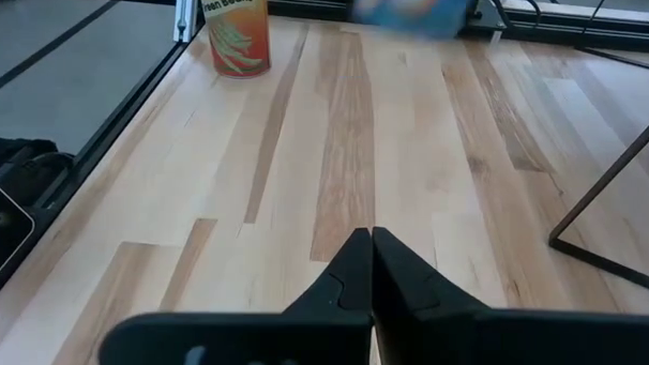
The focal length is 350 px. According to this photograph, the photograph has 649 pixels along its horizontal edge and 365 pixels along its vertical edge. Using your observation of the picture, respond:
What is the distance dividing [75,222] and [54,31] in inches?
100.09

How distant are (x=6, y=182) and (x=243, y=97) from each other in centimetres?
21.0

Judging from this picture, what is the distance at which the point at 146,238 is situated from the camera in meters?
0.250

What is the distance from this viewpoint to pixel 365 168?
31.0 centimetres

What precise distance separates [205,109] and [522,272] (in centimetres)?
31.8

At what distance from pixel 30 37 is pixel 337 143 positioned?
257.5 cm

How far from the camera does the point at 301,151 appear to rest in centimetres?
32.2

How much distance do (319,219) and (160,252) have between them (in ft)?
0.378

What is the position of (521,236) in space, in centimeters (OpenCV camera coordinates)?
(15.4, 4.2, 26.7)

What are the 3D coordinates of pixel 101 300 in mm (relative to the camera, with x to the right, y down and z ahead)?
(-139, 73, 217)

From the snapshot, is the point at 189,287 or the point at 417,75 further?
the point at 417,75

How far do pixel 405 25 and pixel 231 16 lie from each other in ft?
0.895

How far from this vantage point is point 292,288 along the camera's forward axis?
0.229 meters

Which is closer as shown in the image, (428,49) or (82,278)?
(82,278)

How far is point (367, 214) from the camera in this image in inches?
10.82

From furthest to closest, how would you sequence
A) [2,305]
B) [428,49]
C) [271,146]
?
[428,49]
[271,146]
[2,305]

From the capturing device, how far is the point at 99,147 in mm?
310

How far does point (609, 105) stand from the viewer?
0.406m

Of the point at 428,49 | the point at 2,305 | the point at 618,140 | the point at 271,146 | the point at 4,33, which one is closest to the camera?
the point at 2,305

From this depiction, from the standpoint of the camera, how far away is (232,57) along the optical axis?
38.0 centimetres

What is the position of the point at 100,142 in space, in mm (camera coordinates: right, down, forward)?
(-201, -35, 314)

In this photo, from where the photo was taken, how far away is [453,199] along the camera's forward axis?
290mm

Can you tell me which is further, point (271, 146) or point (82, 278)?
point (271, 146)
